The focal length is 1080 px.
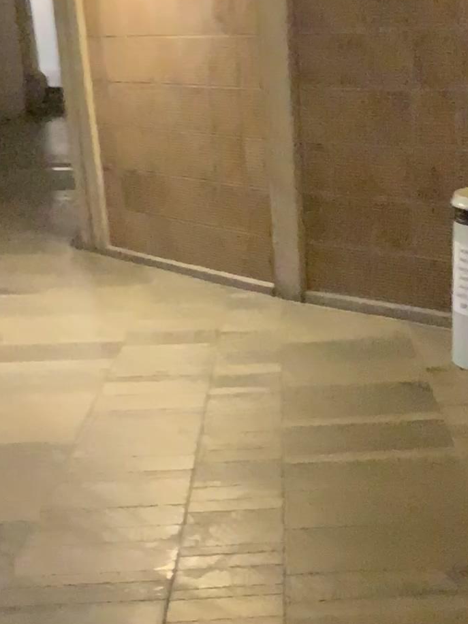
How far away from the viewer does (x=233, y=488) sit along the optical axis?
344 centimetres

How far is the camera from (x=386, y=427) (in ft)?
12.7

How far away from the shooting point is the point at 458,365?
4473 millimetres

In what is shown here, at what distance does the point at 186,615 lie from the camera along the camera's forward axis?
106 inches

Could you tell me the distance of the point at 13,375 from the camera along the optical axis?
4.71 meters

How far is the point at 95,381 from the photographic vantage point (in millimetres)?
4593
